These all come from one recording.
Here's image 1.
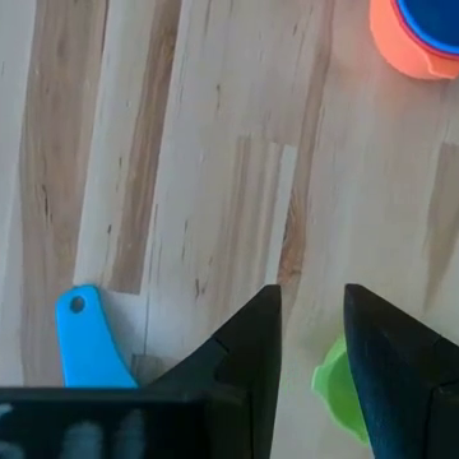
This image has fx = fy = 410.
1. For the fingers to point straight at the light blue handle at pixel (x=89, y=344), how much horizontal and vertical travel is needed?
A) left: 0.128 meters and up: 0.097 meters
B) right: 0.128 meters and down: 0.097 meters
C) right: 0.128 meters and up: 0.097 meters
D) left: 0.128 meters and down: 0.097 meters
D) left: 0.128 meters and down: 0.097 meters
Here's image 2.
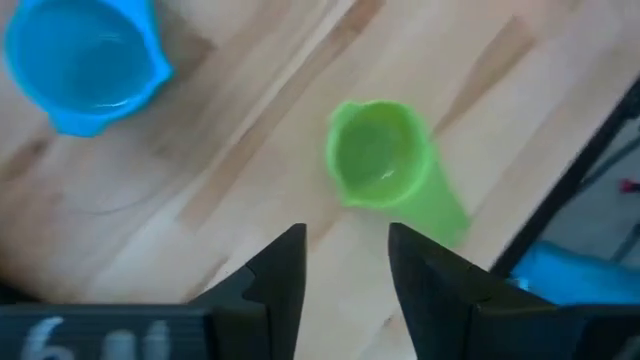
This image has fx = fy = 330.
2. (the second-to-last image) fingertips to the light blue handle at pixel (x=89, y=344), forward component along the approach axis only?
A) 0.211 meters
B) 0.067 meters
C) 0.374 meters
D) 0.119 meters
D) 0.119 meters
